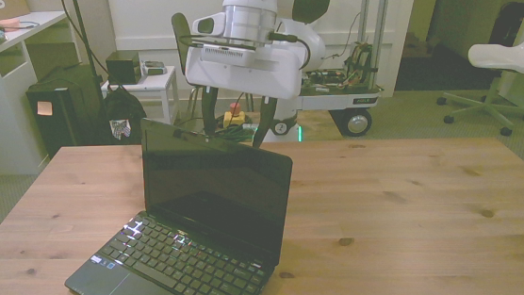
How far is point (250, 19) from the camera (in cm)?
54.5
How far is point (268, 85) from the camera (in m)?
0.574
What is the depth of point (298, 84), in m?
0.570
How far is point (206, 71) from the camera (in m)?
0.619
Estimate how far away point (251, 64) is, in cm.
58.3
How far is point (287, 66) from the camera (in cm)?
55.4
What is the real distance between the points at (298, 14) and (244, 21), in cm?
13.2
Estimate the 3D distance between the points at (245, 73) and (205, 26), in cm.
9.7
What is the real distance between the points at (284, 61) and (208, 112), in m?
0.159
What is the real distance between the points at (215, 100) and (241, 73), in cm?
7.4
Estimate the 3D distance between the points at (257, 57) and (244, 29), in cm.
4.6
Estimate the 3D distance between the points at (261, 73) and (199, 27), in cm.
12.7
